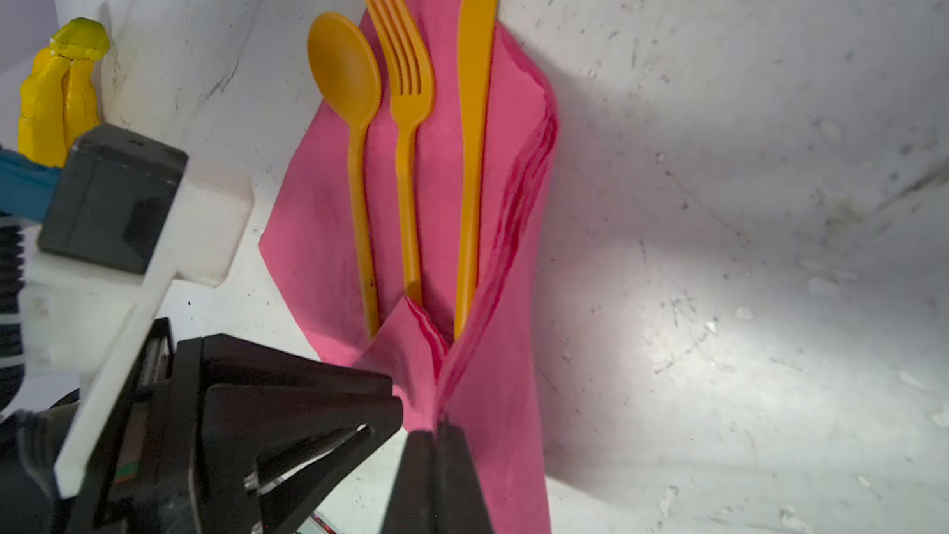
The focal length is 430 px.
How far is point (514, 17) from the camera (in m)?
0.146
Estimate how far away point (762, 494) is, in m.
0.123
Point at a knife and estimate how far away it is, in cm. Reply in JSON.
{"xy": [479, 2], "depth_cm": 14.8}
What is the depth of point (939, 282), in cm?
9.4
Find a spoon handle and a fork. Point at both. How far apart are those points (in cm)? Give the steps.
Spoon handle: pixel (356, 132), depth ≈ 19.4 cm
Fork: pixel (411, 74), depth ≈ 17.3 cm
Offset across the image ≈ 3.2 cm
Depth offset = 19.4 − 17.3 = 2.1 cm
Straight-line distance = √(offset across the image² + depth offset²) = √(3.2² + 2.1²) = 3.8 cm
